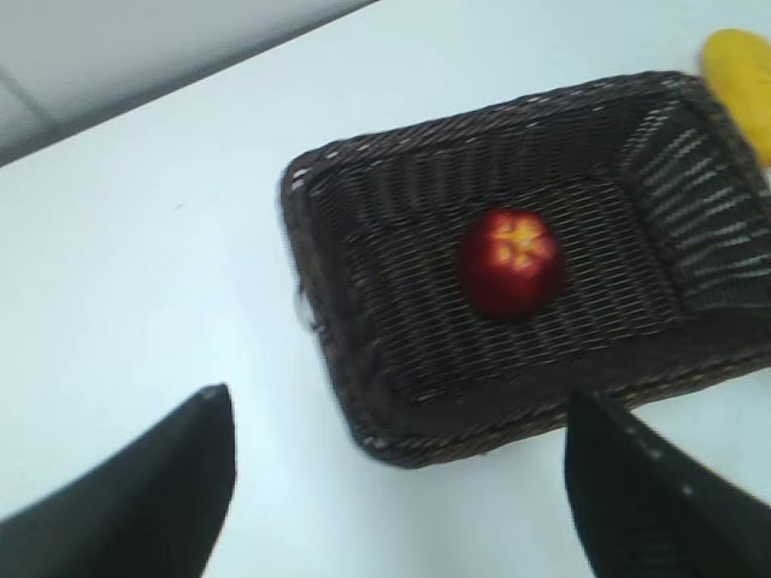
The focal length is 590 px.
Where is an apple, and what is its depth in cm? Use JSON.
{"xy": [511, 261], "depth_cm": 39.9}
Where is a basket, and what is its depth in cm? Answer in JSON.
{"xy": [362, 399], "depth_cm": 32.3}
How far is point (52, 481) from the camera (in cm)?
40.4
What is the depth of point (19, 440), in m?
0.41
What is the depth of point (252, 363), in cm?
43.6
